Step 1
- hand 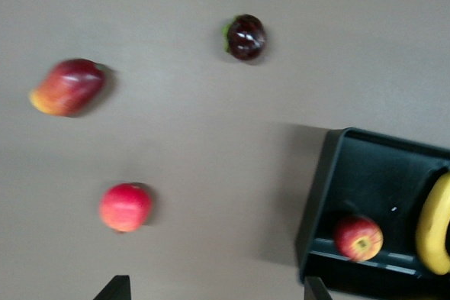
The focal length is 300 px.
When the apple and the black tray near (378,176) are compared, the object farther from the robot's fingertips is the black tray.
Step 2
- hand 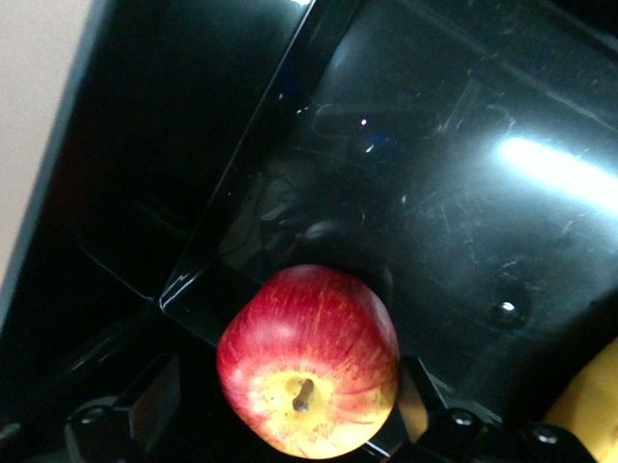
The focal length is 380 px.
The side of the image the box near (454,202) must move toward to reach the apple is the left.
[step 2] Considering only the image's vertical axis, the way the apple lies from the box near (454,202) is down.
